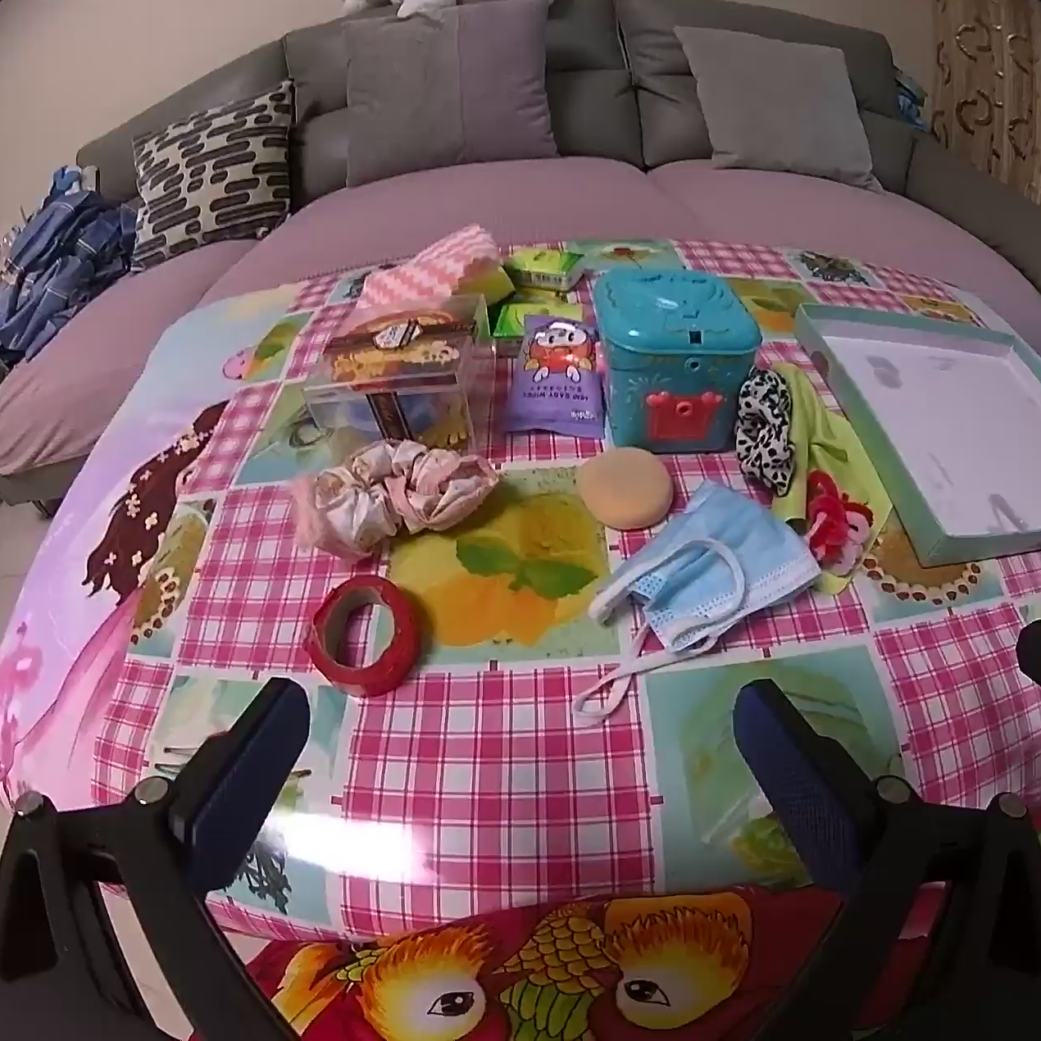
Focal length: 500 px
(1) I need the blue face mask at the pink scrunchie. Do I move it left or right in the picture?
Solution: left
(2) To reach the pink scrunchie, which vertical direction in the picture must the red tape roll travel?
Solution: up
(3) Would a person carrying the blue face mask over to the red tape roll have to move it toward the right or the left side of the photo?
Solution: left
